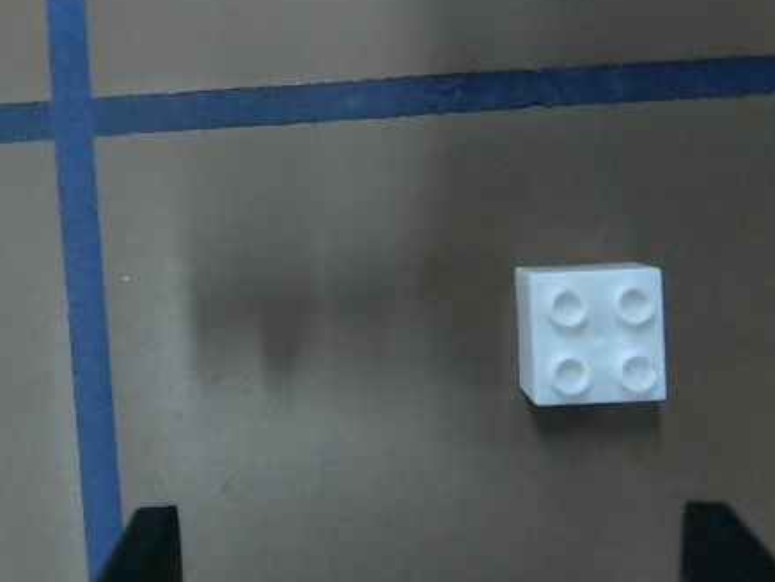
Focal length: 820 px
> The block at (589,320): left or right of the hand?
right
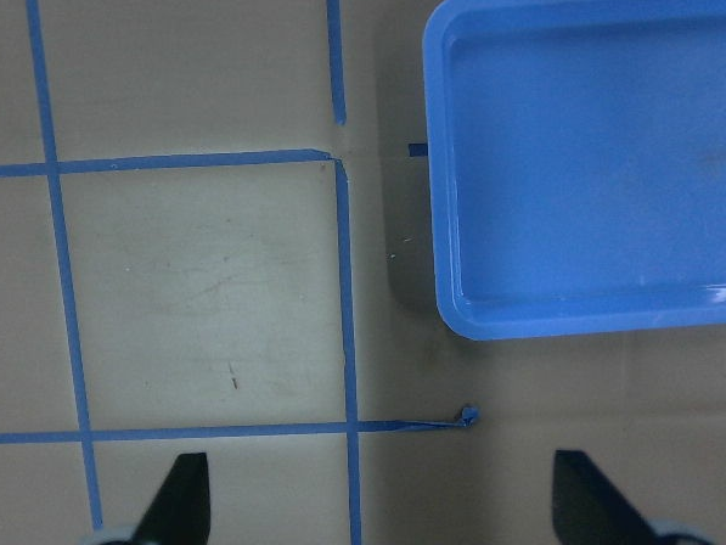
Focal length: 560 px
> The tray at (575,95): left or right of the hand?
right
